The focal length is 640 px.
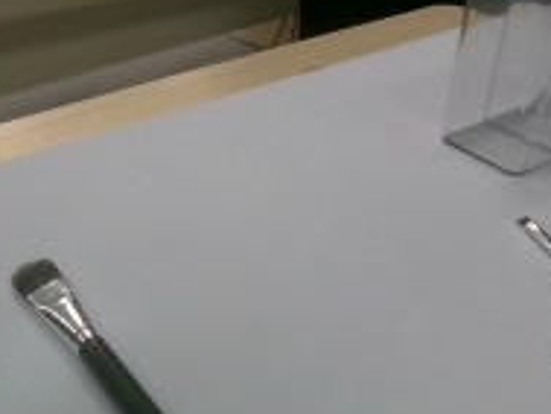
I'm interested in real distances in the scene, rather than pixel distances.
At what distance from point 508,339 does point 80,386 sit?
175mm

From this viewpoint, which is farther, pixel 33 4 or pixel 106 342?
pixel 33 4

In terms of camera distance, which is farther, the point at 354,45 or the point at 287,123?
the point at 354,45

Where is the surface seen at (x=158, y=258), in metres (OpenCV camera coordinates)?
(-0.058, 0.025, 0.306)

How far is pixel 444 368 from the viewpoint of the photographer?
0.256 meters

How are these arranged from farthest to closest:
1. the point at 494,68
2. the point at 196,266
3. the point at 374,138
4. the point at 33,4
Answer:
the point at 33,4, the point at 374,138, the point at 494,68, the point at 196,266

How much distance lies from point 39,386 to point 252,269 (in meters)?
0.110

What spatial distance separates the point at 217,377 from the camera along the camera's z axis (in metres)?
0.247

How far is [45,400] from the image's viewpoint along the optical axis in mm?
233

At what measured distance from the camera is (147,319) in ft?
0.888

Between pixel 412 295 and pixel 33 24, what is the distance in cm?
139.0

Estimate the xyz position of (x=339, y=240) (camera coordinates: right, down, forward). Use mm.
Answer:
(31, 17, 322)

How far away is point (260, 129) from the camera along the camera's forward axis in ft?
1.373

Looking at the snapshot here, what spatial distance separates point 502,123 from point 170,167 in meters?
0.193

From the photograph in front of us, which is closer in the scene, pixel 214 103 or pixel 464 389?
pixel 464 389

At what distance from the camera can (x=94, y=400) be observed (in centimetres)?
23.4

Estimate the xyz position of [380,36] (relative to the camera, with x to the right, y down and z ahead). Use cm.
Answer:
(10.0, -16.6, 63.3)

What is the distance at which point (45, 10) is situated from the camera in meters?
1.443

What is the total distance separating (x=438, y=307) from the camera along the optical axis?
0.284m

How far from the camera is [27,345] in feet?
0.837

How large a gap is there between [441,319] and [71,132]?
0.995ft

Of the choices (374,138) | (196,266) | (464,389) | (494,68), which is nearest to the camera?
(464,389)

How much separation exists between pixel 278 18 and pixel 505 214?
5.375 ft
